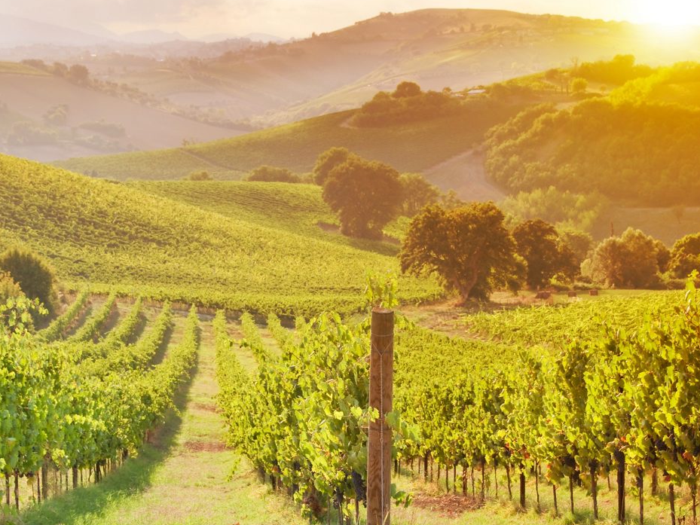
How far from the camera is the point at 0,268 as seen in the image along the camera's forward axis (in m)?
67.0

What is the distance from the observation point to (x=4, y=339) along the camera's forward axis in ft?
47.3

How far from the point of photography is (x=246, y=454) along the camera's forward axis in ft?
75.4

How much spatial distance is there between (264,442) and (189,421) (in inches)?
754

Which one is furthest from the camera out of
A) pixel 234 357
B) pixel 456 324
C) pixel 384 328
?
pixel 456 324

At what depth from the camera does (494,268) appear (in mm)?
72184

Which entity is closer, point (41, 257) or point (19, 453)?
point (19, 453)

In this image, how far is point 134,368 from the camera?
40295mm

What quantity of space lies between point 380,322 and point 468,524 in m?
8.74

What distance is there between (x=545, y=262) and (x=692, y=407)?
6770 centimetres

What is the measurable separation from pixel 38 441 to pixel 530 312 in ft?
160

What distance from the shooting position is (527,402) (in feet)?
61.5

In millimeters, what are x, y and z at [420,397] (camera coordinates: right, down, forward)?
(2235, 4300, 26318)

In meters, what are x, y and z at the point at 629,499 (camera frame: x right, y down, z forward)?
(6.49, 5.52, 19.03)

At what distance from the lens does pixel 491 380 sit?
74.0 feet

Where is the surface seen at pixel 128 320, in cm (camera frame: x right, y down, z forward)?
(-1571, 413, 5924)

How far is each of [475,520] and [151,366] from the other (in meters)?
28.9

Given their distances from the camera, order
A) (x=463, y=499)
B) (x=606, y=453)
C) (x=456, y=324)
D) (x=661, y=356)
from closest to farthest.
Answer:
(x=661, y=356) → (x=606, y=453) → (x=463, y=499) → (x=456, y=324)

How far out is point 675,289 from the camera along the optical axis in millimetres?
75755

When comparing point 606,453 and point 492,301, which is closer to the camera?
point 606,453

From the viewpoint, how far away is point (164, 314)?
64.4m

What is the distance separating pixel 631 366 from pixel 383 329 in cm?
607

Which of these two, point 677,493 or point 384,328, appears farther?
point 677,493
